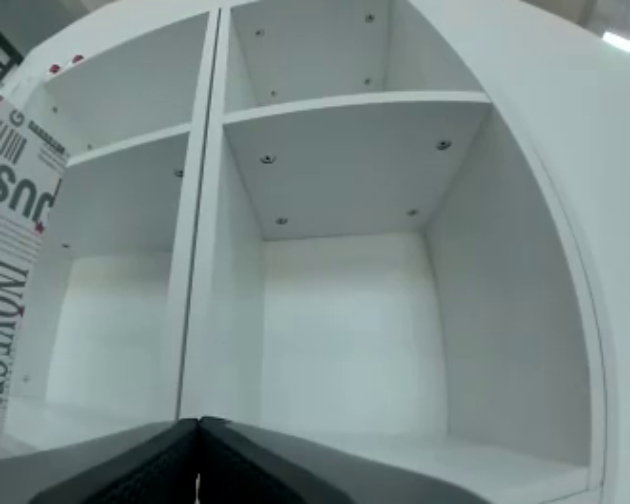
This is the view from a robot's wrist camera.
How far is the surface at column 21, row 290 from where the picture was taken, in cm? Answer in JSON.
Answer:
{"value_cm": 13.6}
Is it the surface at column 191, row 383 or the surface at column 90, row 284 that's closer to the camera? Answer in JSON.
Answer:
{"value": "surface at column 191, row 383"}
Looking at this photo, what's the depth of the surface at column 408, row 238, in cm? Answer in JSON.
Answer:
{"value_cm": 47.7}
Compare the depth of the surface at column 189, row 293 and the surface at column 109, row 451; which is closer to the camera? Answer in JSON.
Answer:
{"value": "surface at column 109, row 451"}
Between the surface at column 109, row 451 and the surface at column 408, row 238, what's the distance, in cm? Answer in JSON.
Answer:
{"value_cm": 47.2}
